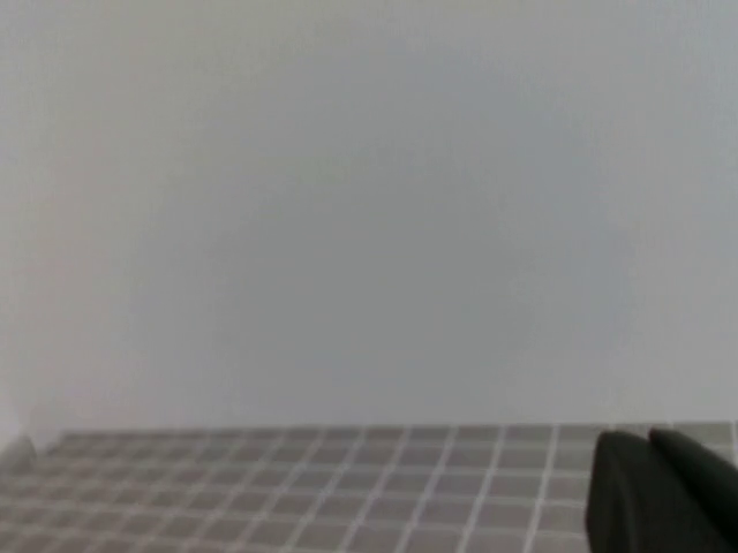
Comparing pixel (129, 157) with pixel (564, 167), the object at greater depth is pixel (129, 157).
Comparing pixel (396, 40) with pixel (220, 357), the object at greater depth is pixel (220, 357).
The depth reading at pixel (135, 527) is 56.7 centimetres.
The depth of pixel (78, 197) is 63.6 centimetres.
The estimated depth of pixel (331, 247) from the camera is 57.9 centimetres.
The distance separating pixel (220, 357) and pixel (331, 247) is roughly 16.3 centimetres.
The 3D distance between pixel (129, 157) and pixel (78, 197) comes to 7.1 centimetres.
